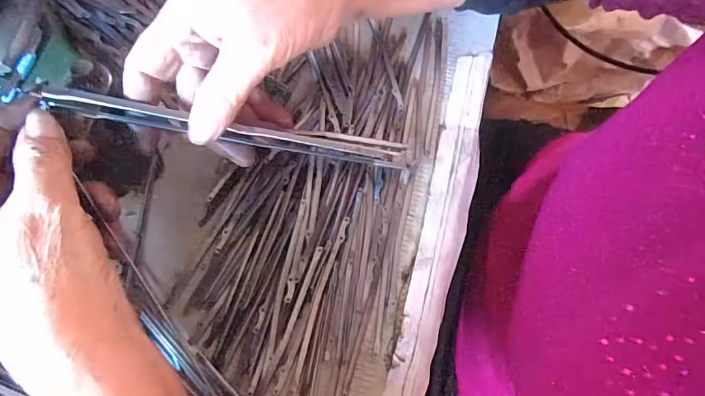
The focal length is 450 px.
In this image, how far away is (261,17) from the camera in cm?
20.0

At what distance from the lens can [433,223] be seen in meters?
0.258

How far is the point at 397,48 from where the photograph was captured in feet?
0.975

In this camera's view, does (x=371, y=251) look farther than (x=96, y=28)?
No

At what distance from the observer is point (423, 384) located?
23.4 centimetres

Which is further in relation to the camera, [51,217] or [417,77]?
[417,77]

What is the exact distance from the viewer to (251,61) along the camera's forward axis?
0.204 metres

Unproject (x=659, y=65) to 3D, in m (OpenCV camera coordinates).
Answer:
(0.363, -0.157, 0.526)

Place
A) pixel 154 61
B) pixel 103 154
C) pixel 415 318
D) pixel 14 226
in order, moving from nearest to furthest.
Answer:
pixel 14 226
pixel 154 61
pixel 415 318
pixel 103 154

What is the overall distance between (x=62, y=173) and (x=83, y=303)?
5.9cm

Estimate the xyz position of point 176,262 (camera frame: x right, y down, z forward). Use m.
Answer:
(-0.101, 0.037, 0.256)

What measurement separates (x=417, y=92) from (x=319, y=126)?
0.069 meters

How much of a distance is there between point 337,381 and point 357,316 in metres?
0.035

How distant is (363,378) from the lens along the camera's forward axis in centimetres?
23.7

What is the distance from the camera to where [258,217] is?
258 mm

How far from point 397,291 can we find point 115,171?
7.21 inches

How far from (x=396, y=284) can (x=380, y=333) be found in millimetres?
28

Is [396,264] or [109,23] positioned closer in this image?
[396,264]

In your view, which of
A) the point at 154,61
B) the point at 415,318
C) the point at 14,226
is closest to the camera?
the point at 14,226

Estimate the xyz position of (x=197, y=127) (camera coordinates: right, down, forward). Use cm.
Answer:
(-7.7, -3.5, 22.1)

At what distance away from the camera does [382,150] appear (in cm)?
25.5

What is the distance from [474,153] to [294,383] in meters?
0.169

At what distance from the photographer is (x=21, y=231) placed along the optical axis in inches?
6.36
